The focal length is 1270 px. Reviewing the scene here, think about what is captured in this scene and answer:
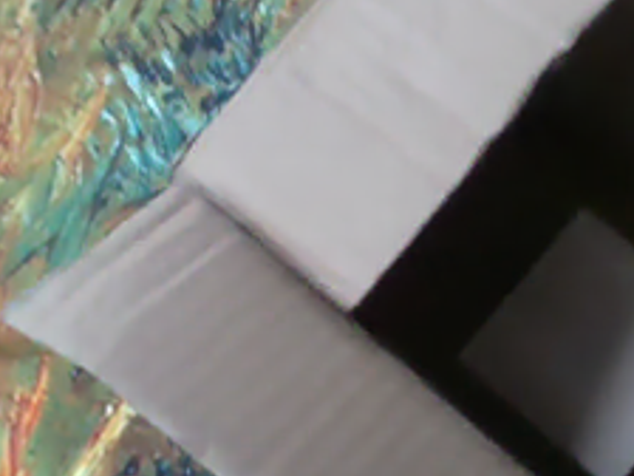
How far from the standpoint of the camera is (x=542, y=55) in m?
0.298

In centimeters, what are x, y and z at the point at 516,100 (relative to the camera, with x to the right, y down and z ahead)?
(4.6, -3.1, 29.5)

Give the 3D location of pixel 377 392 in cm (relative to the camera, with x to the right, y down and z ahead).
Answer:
(1.3, 3.3, 27.4)

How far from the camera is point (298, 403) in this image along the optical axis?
27.2cm

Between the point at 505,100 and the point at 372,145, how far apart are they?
3.2 centimetres

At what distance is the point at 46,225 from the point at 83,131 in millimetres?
35

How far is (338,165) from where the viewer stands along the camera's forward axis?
0.972 feet

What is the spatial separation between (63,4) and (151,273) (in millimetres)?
207

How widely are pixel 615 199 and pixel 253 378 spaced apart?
0.196m

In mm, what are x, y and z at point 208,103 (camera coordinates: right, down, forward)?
(-38, -47, 455)

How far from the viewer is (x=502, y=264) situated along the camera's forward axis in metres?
0.425

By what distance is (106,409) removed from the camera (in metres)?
0.435

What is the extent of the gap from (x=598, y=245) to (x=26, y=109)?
0.203 metres

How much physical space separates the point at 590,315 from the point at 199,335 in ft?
0.519

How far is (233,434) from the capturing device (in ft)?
0.881

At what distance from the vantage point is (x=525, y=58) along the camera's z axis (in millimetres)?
298

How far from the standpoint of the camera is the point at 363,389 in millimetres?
274

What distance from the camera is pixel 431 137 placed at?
29.3cm
